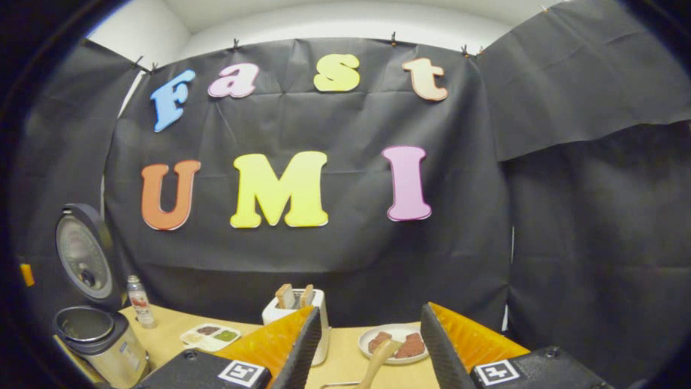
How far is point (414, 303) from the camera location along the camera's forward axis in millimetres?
787

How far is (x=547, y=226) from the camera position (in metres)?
0.609

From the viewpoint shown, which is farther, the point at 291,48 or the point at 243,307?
the point at 291,48

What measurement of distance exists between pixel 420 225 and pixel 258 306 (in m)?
0.677

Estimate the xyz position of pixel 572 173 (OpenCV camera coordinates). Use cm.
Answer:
(70.7, -9.8, 50.7)

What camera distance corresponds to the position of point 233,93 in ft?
2.850

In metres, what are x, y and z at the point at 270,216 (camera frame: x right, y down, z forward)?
(-0.263, 0.083, 0.811)

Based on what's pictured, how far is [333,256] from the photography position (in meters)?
0.793

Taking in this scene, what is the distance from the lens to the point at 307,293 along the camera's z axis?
53.0 centimetres

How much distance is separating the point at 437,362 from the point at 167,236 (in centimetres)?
99.4

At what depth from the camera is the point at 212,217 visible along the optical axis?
0.785 m

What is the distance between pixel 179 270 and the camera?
28.36 inches

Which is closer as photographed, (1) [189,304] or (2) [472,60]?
(1) [189,304]

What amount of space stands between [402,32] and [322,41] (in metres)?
0.450

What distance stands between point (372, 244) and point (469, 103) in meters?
0.804

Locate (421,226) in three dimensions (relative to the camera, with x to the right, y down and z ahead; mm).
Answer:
(274, 129, 834)

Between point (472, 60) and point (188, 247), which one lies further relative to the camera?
point (472, 60)

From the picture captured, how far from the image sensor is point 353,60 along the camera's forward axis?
0.936 metres

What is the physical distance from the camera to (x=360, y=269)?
795 millimetres

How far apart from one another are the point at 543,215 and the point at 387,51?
1.050 metres

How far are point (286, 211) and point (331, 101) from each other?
1.678 ft

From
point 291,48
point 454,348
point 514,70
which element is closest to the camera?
point 454,348

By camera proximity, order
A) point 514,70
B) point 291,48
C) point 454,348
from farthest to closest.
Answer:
1. point 291,48
2. point 514,70
3. point 454,348
